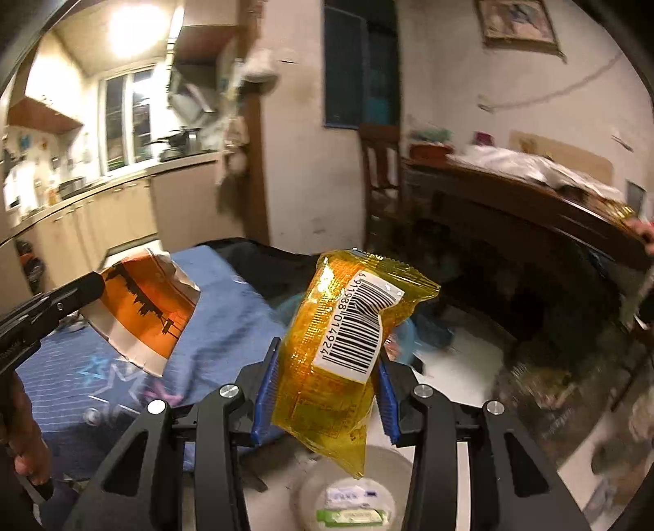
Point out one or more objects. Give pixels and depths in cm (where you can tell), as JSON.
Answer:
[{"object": "blue tablecloth", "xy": [229, 311], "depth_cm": 48.9}, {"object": "round container", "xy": [311, 497]}, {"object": "yellow snack packet", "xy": [348, 343], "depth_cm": 10.1}]

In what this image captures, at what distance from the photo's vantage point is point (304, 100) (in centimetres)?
105.2

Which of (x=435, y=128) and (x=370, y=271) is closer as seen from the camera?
(x=370, y=271)

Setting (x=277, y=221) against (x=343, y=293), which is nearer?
(x=343, y=293)

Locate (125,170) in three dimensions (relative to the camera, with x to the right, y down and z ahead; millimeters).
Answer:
(-2436, -1318, 2077)

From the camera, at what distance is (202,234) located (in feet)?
4.319

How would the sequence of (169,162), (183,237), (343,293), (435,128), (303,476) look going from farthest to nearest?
(435,128)
(183,237)
(169,162)
(303,476)
(343,293)

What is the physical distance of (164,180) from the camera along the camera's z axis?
3.473 ft

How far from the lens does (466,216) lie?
0.678m

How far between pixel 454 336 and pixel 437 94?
1722mm

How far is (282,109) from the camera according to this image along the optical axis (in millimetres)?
1009

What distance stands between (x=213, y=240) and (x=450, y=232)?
1473mm

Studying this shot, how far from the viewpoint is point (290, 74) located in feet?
3.070

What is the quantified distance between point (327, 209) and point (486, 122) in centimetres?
128.9

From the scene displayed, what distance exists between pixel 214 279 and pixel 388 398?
0.601 m

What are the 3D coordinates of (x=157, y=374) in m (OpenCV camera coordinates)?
(-0.146, 0.082, 0.168)

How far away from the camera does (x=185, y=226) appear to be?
1.237 m

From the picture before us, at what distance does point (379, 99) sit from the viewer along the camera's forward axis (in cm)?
142.7
